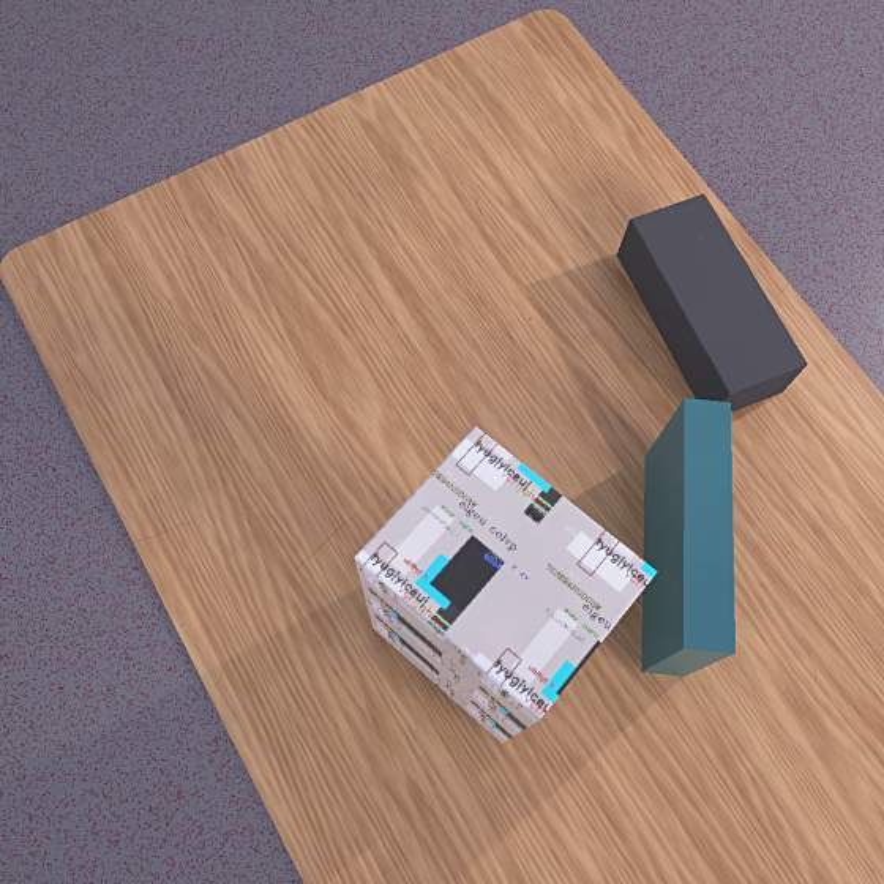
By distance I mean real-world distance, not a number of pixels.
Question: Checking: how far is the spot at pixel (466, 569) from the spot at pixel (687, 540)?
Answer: 12.8 centimetres

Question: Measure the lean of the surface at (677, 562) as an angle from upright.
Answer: 2 deg

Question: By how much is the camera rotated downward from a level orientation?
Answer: 69 deg

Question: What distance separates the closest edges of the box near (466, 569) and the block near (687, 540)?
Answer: 2.9 centimetres

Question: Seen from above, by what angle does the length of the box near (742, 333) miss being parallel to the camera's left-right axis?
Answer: 68 deg

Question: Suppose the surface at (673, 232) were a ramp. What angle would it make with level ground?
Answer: 0 deg

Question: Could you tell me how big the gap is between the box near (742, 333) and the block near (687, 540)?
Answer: 2.7 centimetres

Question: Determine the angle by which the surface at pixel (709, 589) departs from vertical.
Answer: 90 deg

